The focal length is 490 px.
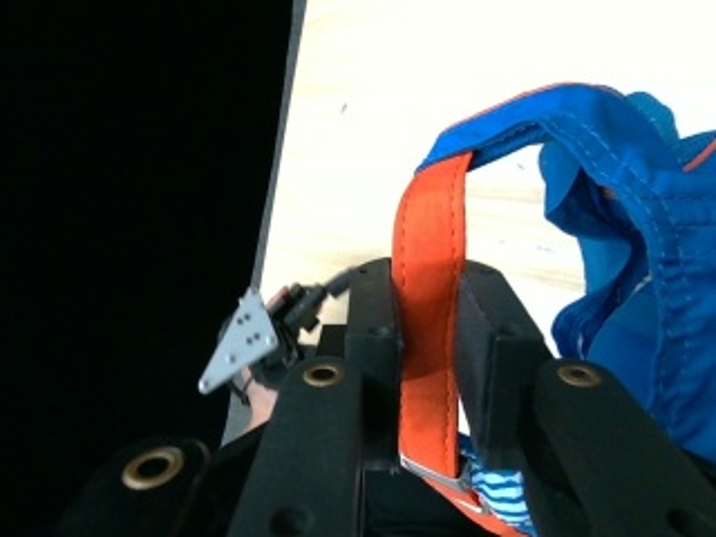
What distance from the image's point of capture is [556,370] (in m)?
0.073

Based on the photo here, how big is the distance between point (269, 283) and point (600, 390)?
24.78 inches

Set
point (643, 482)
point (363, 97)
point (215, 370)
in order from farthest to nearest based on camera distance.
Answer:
point (363, 97)
point (215, 370)
point (643, 482)

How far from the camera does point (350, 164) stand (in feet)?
1.906

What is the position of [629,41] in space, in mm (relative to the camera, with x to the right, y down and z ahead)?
(216, -180, 374)

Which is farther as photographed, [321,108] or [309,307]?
[321,108]

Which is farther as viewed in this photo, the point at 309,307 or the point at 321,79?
the point at 321,79

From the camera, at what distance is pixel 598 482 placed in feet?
0.170

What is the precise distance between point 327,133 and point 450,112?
7.08 inches

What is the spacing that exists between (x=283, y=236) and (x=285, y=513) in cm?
62.2

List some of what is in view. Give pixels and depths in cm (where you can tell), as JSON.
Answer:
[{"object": "blue bag", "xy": [692, 278]}, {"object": "orange strap", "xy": [432, 325], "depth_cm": 11.0}]

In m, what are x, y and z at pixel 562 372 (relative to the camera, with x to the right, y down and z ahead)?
(0.031, 0.016, 0.072)

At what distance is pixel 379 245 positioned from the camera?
0.546 metres

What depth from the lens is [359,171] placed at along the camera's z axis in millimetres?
569

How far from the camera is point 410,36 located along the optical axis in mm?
524

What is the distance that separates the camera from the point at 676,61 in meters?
0.351

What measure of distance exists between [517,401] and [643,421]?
0.020 meters

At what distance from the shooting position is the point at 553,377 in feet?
0.234
